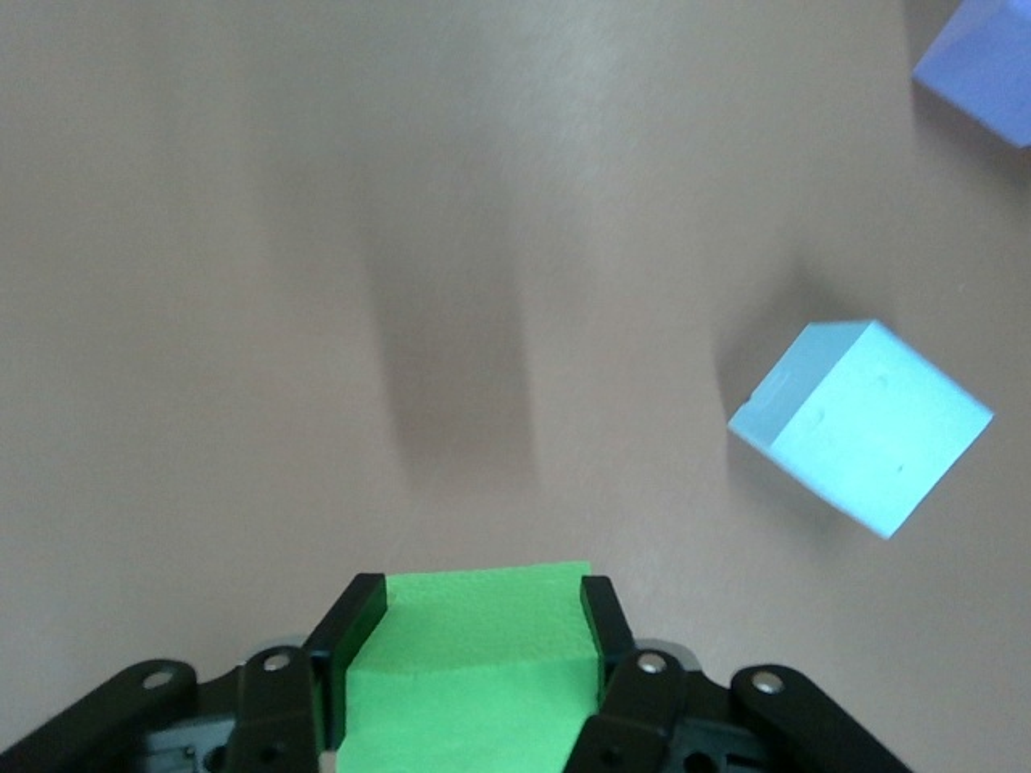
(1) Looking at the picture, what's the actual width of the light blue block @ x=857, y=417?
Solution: 7.9 cm.
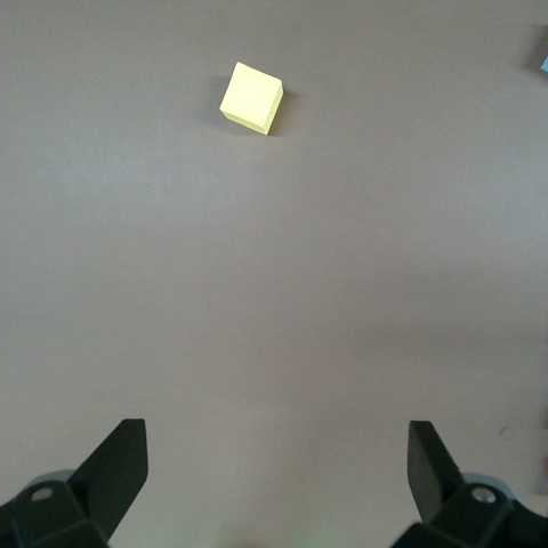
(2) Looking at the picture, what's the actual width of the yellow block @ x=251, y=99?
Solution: 6.6 cm.
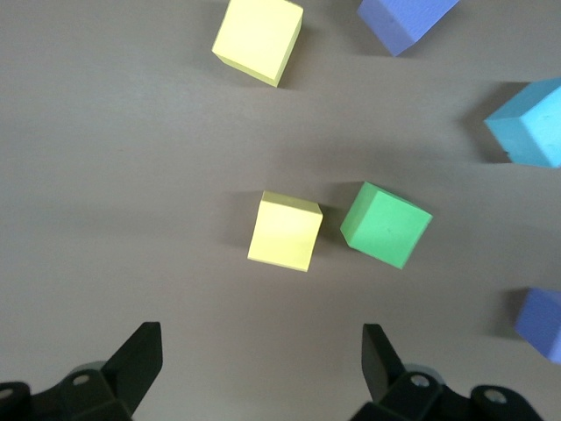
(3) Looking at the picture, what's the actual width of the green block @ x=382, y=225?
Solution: 7.8 cm.
